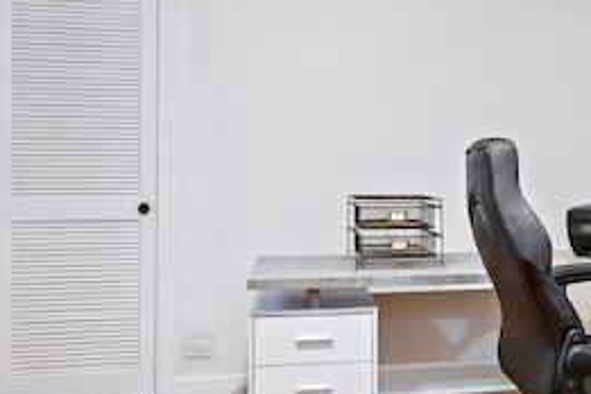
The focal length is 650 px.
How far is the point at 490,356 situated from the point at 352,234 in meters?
0.95

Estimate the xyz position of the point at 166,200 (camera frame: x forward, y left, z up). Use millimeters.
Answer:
(3211, 562, -8)

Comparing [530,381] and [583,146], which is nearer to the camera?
[530,381]

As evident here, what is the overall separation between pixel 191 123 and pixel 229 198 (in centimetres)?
40

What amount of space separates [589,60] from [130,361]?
2719 mm

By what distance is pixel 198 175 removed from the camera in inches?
127

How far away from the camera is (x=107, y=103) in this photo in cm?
322

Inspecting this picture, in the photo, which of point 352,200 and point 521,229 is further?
point 352,200

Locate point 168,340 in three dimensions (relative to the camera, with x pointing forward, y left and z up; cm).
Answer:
(322, 55, -66)

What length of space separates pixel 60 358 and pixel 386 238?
5.28 ft

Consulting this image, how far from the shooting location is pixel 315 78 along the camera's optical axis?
10.5 feet

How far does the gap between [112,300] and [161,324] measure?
0.25 metres

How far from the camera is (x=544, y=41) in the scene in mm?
3159

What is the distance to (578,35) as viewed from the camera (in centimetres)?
315

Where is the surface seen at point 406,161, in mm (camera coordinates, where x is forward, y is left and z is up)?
(3194, -572, 179)

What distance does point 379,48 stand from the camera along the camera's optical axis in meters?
3.18

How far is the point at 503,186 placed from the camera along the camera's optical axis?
161cm

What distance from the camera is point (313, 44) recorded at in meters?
3.19

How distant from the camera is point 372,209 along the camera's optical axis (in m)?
2.96

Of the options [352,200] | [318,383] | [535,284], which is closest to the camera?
[535,284]

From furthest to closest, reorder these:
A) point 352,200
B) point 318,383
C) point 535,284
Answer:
point 352,200 → point 318,383 → point 535,284

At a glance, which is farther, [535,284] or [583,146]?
[583,146]

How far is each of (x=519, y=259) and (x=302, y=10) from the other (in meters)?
2.02
